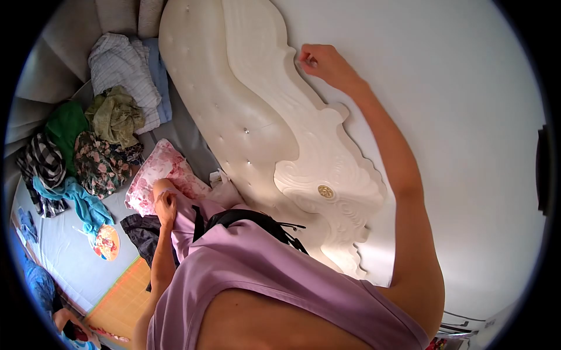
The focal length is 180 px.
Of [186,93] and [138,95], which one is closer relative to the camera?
[138,95]

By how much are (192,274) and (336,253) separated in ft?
2.530

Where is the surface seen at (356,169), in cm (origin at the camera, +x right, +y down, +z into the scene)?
(20.7, -0.2, 43.4)

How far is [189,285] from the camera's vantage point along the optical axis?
0.179 metres

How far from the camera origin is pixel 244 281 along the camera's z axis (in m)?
0.208

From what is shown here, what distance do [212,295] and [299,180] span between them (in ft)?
1.545

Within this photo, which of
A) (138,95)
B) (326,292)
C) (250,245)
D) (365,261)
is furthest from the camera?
(365,261)

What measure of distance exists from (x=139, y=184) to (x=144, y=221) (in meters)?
0.199

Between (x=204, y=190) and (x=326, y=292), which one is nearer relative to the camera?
(x=326, y=292)

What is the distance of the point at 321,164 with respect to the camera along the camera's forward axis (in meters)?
0.501

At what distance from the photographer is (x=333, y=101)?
16.41 inches

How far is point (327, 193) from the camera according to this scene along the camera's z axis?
21.97 inches

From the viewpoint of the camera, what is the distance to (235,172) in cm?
79.1

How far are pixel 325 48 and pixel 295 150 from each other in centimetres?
31.5

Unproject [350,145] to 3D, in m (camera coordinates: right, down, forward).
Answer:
(0.184, -0.062, 0.421)

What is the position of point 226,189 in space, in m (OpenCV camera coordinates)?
(-0.243, 0.090, 0.836)

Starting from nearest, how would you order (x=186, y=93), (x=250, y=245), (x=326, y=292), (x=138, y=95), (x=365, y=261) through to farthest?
(x=326, y=292) → (x=250, y=245) → (x=138, y=95) → (x=186, y=93) → (x=365, y=261)

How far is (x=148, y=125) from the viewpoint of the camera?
614mm

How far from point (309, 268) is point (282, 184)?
0.500 metres

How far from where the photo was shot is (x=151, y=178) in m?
0.630

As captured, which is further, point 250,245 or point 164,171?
point 164,171

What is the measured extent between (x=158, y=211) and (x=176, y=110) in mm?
478

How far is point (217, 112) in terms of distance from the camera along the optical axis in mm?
579
